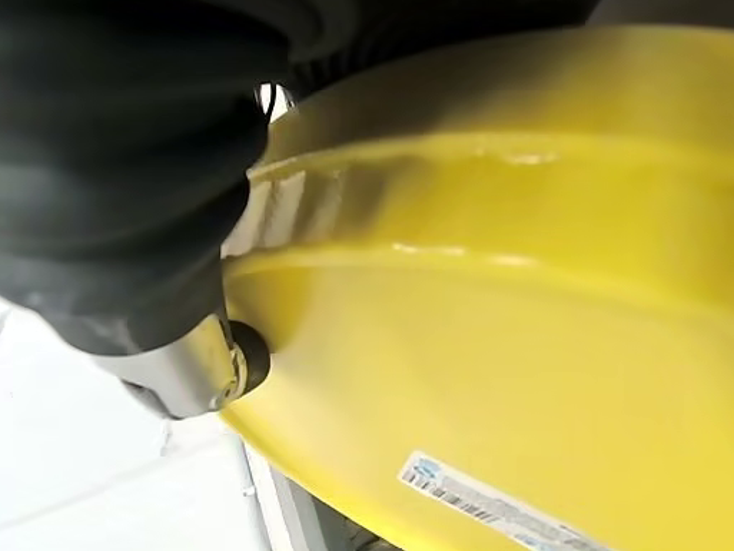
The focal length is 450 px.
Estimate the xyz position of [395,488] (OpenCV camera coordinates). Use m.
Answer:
(0.011, 0.080, 0.171)

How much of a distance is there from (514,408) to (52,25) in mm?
116

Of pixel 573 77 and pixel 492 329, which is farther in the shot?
pixel 492 329

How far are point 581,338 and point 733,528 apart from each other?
0.083 metres

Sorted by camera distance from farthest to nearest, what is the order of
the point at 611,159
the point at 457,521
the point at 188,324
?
the point at 457,521 → the point at 188,324 → the point at 611,159

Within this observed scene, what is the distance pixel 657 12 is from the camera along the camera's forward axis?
0.399ft

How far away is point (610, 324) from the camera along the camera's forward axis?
3.23 inches

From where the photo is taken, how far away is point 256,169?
0.303 ft

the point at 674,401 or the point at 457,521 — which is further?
the point at 457,521

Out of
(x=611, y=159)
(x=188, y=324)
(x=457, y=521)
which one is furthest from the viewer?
(x=457, y=521)

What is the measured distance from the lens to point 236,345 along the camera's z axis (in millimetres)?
113

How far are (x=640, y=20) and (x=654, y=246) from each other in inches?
3.92

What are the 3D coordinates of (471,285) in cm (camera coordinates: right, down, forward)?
(2.0, 0.2, 8.8)

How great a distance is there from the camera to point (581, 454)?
12.3 centimetres

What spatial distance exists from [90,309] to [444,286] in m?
0.061

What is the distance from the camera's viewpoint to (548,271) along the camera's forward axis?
5.9 cm

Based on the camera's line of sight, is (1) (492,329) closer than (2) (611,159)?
No

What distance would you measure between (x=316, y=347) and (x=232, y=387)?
2.4cm

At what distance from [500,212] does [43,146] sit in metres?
0.054

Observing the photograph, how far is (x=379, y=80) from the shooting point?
0.255 feet

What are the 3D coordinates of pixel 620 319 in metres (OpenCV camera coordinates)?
(0.044, 0.008, 0.080)

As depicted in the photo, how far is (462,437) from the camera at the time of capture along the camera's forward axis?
0.444ft

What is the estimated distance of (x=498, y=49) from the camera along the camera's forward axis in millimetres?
72
